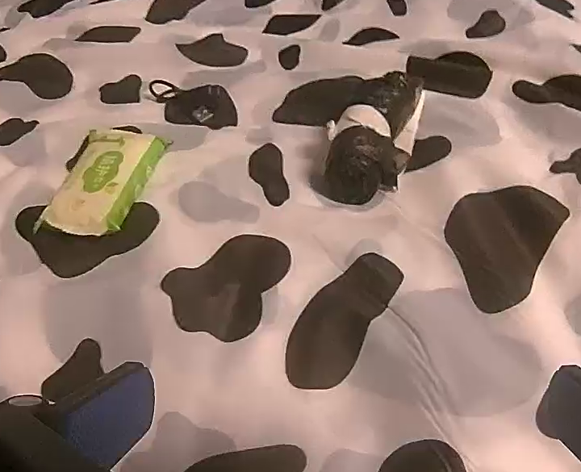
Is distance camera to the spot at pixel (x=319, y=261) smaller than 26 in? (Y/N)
Y
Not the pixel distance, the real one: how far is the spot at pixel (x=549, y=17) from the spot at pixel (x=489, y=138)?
6.9 in
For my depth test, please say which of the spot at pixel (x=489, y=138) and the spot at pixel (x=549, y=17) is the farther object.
the spot at pixel (x=549, y=17)
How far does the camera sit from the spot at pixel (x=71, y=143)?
17.4 in
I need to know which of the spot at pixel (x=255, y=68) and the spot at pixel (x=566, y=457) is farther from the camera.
the spot at pixel (x=255, y=68)
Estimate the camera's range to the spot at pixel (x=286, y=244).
13.5 in
